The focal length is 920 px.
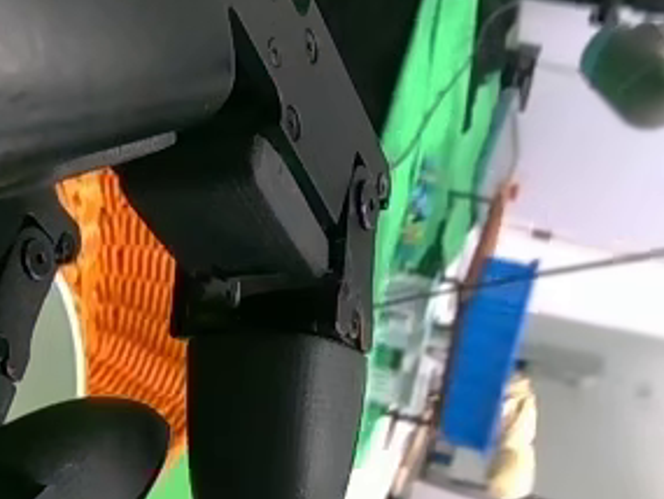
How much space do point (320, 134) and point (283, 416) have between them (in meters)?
0.038

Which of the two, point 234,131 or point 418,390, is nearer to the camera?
point 234,131

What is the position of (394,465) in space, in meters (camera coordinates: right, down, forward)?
(0.138, 0.477, 1.995)

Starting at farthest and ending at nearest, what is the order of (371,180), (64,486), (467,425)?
(467,425) > (371,180) > (64,486)

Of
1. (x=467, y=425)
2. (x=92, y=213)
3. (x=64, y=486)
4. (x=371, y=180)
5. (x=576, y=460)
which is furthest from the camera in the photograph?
(x=576, y=460)

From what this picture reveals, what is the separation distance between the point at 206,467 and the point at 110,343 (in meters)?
0.438

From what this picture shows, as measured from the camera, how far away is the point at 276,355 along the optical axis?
123 millimetres

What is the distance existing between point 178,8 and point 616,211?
87.61 inches

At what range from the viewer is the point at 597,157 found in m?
2.165

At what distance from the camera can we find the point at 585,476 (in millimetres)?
1510

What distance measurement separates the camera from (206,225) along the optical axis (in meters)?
0.117

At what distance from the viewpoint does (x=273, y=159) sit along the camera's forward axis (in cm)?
11.6

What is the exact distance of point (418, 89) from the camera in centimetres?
99.2

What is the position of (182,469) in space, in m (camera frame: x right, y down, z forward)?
(-0.130, 0.192, 0.775)

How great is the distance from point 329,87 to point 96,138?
0.054m

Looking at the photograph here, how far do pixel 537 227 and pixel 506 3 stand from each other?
43.17 inches

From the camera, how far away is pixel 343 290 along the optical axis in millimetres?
128

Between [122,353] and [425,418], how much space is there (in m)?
0.786

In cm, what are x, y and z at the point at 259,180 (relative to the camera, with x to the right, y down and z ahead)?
(-0.9, -0.8, 11.1)

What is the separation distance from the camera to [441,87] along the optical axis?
1.068 m

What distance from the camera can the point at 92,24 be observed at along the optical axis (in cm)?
7.9

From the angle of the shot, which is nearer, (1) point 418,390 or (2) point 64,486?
(2) point 64,486
